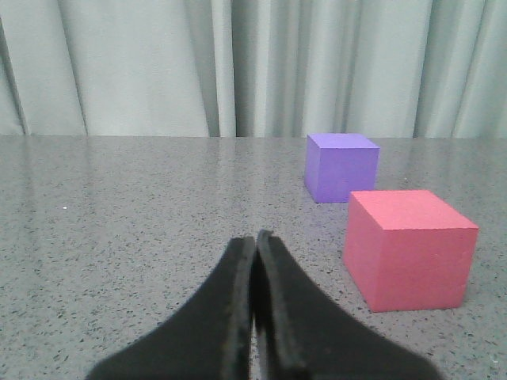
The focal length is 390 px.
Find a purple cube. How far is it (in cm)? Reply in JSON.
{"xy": [342, 160], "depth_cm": 39.1}
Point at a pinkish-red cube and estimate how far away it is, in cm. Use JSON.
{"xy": [410, 245], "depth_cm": 23.3}
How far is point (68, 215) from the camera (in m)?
0.366
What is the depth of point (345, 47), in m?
0.645
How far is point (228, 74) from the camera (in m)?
0.627
